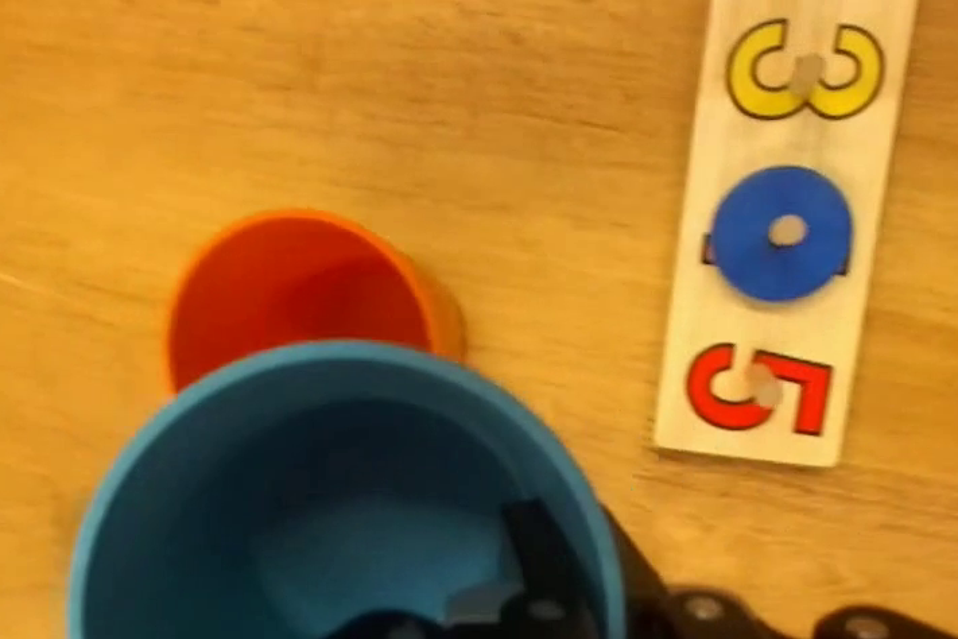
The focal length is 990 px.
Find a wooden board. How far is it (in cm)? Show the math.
Pixel: (806, 140)
Edges: (683, 197), (880, 223)
Size in pixels = sqrt((880 - 683)^2 + (223 - 197)^2) = 199 px
Actual size ≈ 5.5 cm
Distance = focal length * actual size / size in pixels = 990 * 5.5 / 199 = 27.4 cm
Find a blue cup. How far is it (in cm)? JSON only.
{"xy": [352, 541], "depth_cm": 20.3}
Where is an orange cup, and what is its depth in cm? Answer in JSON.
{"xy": [301, 291], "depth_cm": 32.2}
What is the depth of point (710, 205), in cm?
29.4
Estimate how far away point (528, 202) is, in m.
0.317
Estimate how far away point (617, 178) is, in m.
0.309
